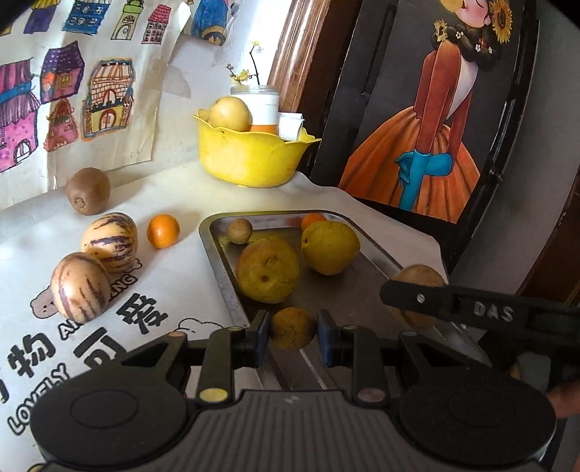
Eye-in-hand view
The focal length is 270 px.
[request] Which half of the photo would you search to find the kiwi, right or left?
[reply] Left.
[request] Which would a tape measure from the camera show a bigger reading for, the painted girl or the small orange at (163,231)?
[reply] The painted girl.
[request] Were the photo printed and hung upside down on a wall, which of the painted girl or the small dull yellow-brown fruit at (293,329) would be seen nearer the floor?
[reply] The painted girl.
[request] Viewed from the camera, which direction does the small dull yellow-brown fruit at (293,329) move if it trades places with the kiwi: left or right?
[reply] Left.
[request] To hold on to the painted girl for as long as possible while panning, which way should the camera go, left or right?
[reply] Right.
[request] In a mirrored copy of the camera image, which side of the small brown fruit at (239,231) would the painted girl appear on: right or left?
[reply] Left.
